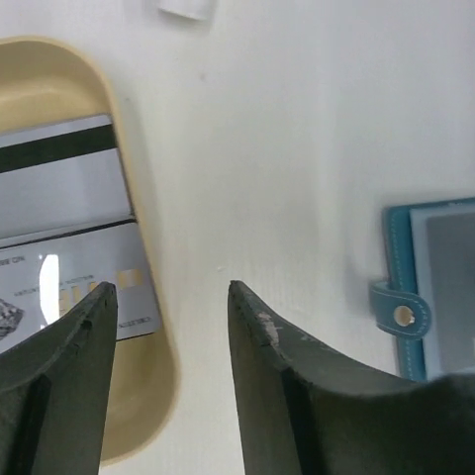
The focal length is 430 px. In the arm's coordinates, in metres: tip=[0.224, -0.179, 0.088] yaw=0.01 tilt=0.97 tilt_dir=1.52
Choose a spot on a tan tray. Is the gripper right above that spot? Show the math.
Tan tray: pixel (14, 83)
Spot straight below the gripper: (162, 287)
Gap right in the picture: about -0.074 m
Gap up in the picture: about 0.104 m
Picture right, in the arm's axes = (cos(yaw), sin(yaw)) = (cos(0.01), sin(0.01)) = (1.000, 0.010)
Picture up, in the arm's axes = (-sin(yaw), cos(yaw)) = (-0.010, 1.000)
Move = gap right * picture right + gap up * picture up = -0.074 * (1.000, 0.010) + 0.104 * (-0.010, 1.000) = (-0.075, 0.103) m
Goal = tip + move = (0.224, -0.179) + (-0.075, 0.103) = (0.149, -0.076) m
Distance to move = sqrt((-0.075)^2 + 0.103^2) = 0.127 m
Lined up (within 0.02 m)? 0.127 >= 0.02, so no
